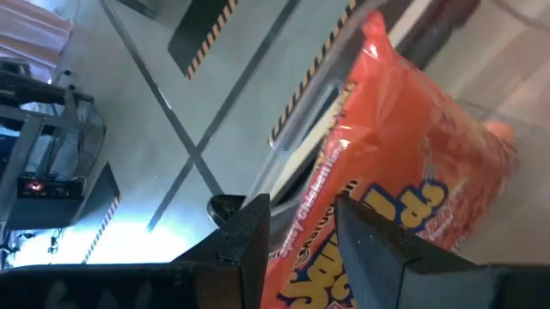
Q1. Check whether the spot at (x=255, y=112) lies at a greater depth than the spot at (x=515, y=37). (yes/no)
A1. Yes.

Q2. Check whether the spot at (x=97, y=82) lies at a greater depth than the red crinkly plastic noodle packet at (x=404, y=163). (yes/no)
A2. Yes.

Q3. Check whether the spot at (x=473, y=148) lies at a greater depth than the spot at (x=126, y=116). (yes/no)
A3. No.

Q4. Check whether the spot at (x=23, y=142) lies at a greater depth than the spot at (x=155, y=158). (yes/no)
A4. Yes.

